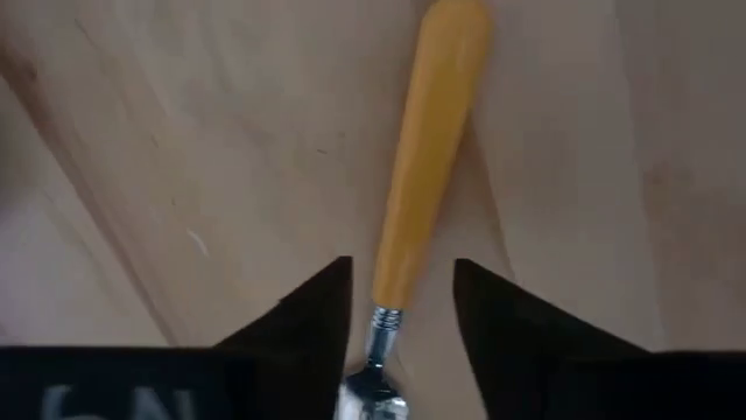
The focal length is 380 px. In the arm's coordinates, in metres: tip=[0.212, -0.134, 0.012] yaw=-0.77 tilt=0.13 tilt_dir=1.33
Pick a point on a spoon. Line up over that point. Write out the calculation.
Spoon: pixel (415, 216)
Where the gripper would land: (409, 259)
Gap right in the picture ≈ 0.002 m
Gap up in the picture ≈ 0.016 m
Picture right, in the arm's axes = (cos(yaw), sin(yaw)) = (cos(-0.77), sin(-0.77)) = (0.718, -0.696)
Picture up, in the arm's axes = (-sin(yaw), cos(yaw)) = (0.696, 0.718)
Move = gap right × picture right + gap up × picture up = 0.002 × (0.718, -0.696) + 0.016 × (0.696, 0.718) = (0.013, 0.010) m
Goal = tip + move = (0.212, -0.134) + (0.013, 0.010) = (0.225, -0.124) m
Distance to move = √(0.013² + 0.010²) = 0.016 m
Already lined up (within 0.02 m)? 0.016 < 0.02, so yes
